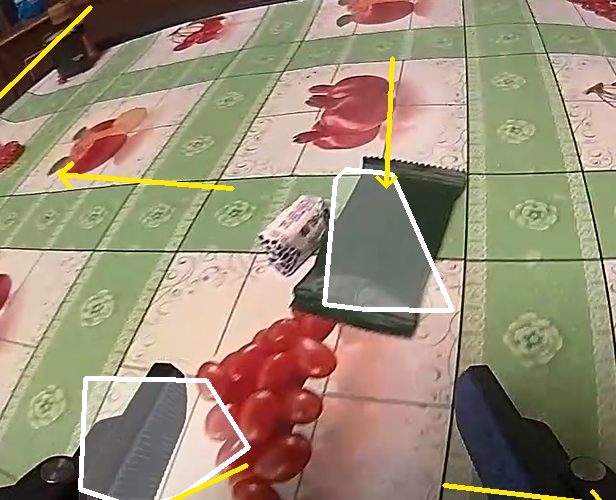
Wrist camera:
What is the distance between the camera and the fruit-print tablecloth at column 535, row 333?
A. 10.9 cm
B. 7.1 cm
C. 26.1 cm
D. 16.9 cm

D. 16.9 cm

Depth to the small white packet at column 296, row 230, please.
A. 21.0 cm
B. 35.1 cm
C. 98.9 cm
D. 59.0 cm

A. 21.0 cm

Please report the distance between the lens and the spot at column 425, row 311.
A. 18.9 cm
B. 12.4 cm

A. 18.9 cm

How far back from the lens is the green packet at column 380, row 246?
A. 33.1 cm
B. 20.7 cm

B. 20.7 cm

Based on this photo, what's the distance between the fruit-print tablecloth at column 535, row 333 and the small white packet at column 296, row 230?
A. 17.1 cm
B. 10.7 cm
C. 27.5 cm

B. 10.7 cm

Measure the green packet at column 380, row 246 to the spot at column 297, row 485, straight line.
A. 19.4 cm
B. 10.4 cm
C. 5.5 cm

B. 10.4 cm

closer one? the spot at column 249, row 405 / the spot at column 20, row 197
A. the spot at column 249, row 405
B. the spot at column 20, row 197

A. the spot at column 249, row 405

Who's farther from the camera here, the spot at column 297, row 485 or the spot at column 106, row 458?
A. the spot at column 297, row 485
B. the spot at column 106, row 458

A. the spot at column 297, row 485

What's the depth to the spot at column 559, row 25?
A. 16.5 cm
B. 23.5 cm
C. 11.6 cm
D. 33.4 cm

D. 33.4 cm

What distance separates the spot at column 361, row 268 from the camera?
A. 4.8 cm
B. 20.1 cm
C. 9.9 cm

B. 20.1 cm

